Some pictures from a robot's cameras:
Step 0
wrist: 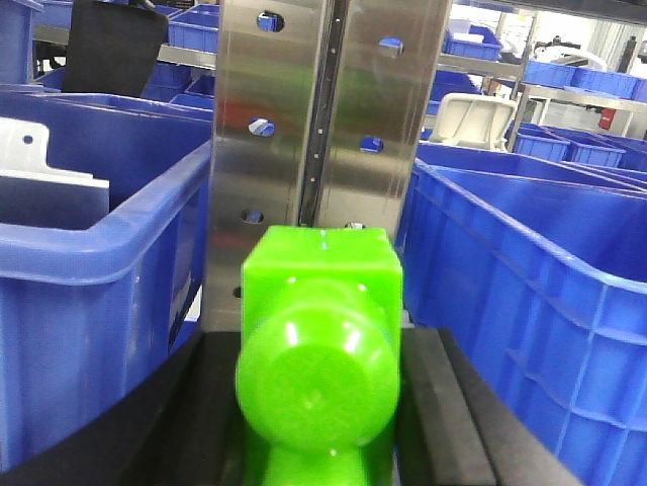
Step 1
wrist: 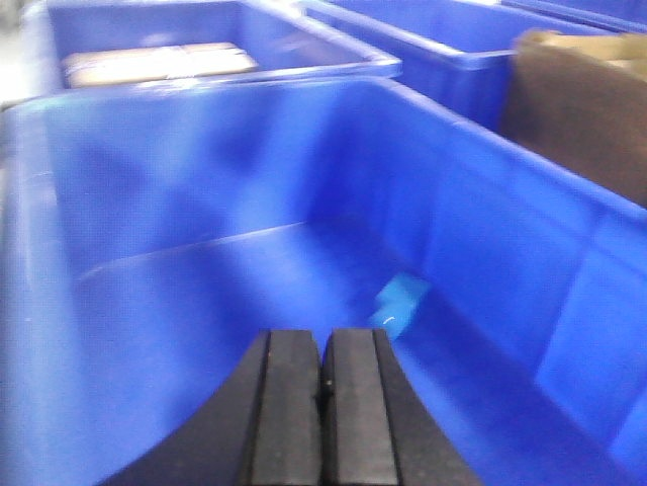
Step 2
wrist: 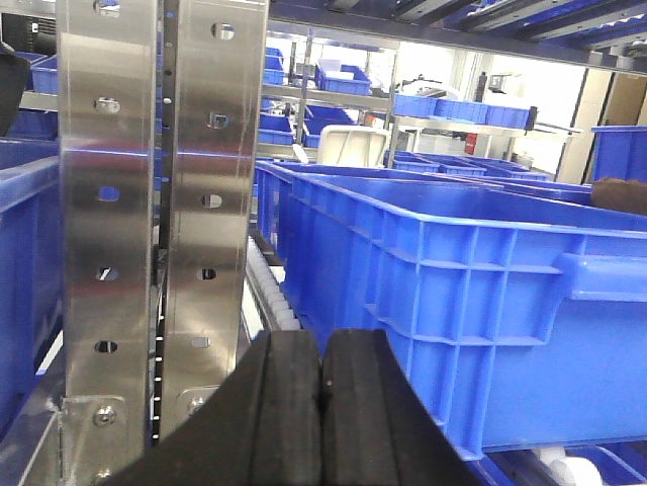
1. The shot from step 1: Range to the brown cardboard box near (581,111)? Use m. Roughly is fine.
Along the camera's viewing axis, the brown cardboard box near (581,111) is 0.51 m out.
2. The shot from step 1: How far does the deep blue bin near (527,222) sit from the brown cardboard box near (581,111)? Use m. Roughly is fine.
distance from the brown cardboard box near (581,111) to the deep blue bin near (527,222) is roughly 0.23 m
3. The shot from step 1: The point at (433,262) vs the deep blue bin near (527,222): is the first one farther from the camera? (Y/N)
Y
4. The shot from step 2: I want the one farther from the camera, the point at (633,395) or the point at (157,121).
Measured from the camera, the farther of the point at (633,395) and the point at (157,121) is the point at (633,395).
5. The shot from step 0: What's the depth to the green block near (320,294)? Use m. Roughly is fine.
The distance from the camera to the green block near (320,294) is 0.09 m.
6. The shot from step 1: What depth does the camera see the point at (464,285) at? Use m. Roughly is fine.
The point at (464,285) lies at roughly 0.42 m from the camera.
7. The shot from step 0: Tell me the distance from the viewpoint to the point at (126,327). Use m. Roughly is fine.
The point at (126,327) sits 0.22 m from the camera.
